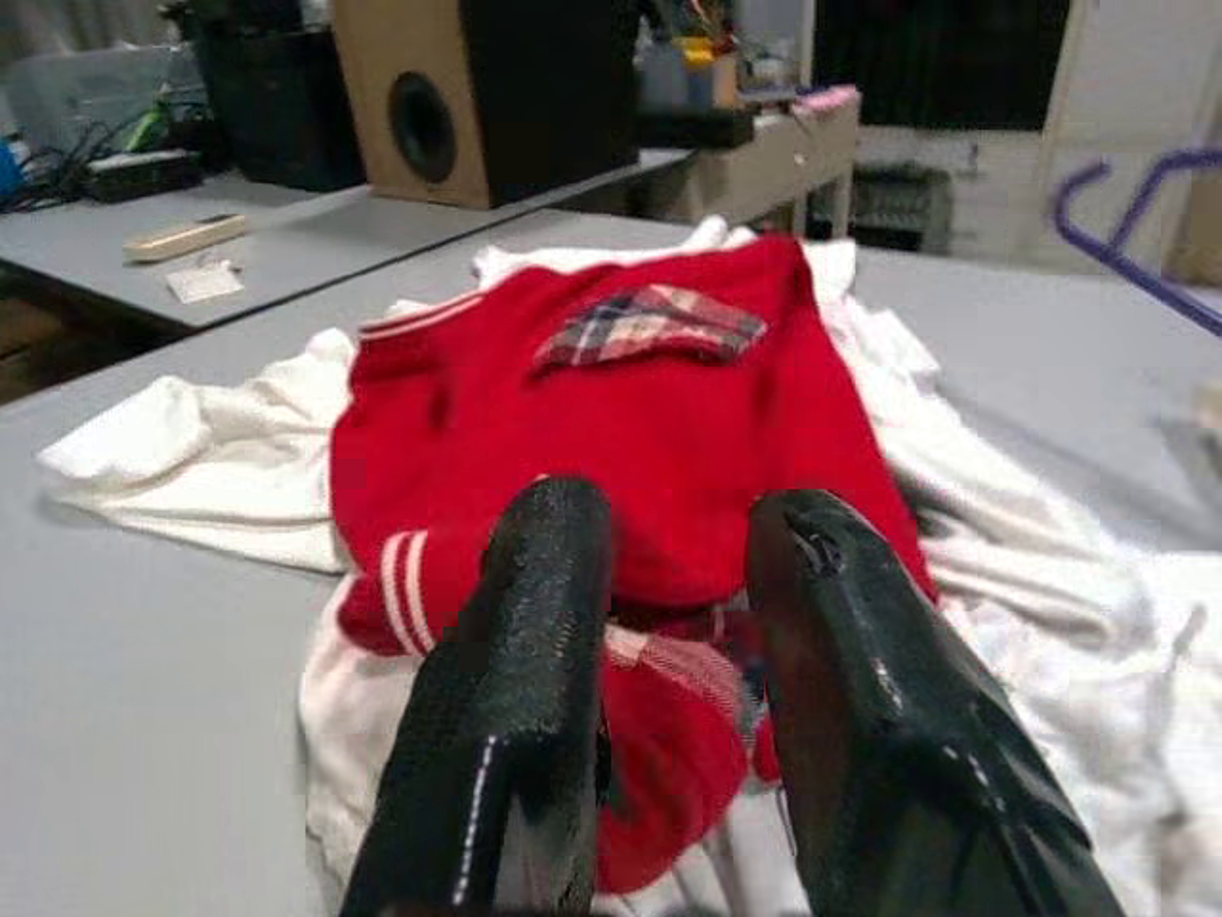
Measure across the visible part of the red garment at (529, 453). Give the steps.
True size ≈ 23.3 cm
Opposite edges: (333, 477), (863, 414)
Apparent size = √((863 - 333)² + (477 - 414)²) = 534 px
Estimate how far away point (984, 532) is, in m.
0.26
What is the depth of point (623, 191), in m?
0.96
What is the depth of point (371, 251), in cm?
75.0
